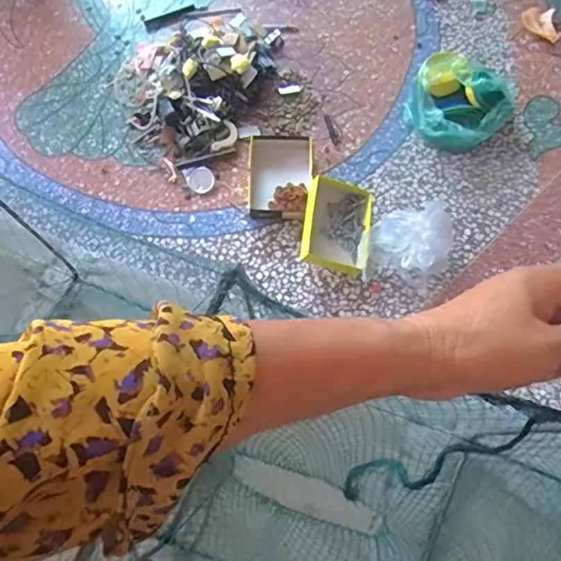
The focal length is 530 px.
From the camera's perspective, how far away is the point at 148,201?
4.563 ft

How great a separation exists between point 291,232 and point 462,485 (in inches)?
35.88

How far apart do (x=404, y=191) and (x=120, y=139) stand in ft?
2.534

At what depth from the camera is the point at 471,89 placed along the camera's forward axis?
1.391m

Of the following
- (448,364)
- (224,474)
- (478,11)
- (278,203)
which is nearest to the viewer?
(448,364)

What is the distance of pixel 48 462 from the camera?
0.635ft

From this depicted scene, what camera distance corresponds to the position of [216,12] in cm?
161.9

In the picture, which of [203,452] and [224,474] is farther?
[224,474]

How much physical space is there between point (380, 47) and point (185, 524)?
1.444m

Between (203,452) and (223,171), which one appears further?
(223,171)

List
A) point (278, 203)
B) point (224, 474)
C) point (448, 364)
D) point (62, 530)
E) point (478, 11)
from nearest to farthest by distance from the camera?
1. point (62, 530)
2. point (448, 364)
3. point (224, 474)
4. point (278, 203)
5. point (478, 11)

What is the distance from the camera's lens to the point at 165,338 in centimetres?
22.1

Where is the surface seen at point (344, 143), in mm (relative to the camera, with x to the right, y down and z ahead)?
(173, -374, 1457)

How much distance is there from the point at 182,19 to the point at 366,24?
55.0 centimetres

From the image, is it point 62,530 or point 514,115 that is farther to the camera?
point 514,115

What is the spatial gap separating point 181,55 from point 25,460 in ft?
4.833

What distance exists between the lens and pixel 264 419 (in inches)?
9.63

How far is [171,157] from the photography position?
142.1 centimetres

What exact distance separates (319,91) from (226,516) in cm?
126.7

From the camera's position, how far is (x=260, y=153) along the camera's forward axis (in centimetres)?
140.9

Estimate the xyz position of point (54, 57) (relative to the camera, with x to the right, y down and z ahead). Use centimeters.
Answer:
(-65.5, -64.5, 154.9)

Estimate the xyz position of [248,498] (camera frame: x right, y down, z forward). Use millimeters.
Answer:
(-31, 208, 510)

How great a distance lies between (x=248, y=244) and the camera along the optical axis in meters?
1.349
